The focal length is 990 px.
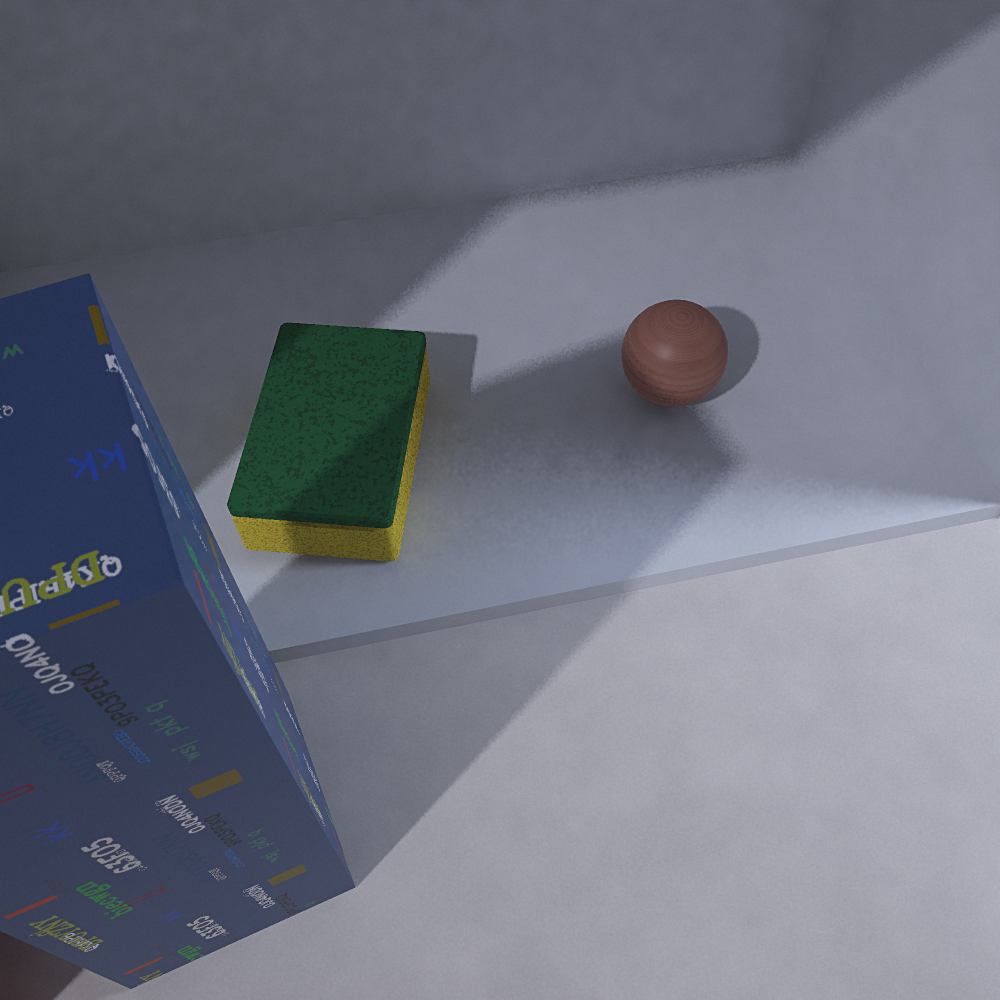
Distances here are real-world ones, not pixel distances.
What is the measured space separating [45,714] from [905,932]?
26.8cm

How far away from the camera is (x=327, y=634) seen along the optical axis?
354 mm

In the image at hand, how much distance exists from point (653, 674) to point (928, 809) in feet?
0.328

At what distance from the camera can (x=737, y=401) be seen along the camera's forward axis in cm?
41.3

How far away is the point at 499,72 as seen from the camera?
43.0 centimetres

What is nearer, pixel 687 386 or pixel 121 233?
pixel 687 386

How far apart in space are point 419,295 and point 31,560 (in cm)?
31.8

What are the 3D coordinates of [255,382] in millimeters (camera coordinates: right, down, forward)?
(-104, -50, 420)

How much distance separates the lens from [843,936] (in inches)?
12.09

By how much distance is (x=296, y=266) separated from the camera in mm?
459

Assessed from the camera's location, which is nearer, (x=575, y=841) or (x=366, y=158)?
(x=575, y=841)

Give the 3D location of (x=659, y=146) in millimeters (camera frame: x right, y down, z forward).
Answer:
(78, -173, 482)

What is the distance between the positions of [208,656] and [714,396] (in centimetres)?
29.3

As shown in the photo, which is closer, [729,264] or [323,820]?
[323,820]

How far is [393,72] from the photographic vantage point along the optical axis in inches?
16.49

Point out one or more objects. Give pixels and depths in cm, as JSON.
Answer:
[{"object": "box", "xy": [131, 679], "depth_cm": 16.3}]

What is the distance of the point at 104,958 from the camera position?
0.876ft

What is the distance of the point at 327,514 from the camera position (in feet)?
1.138
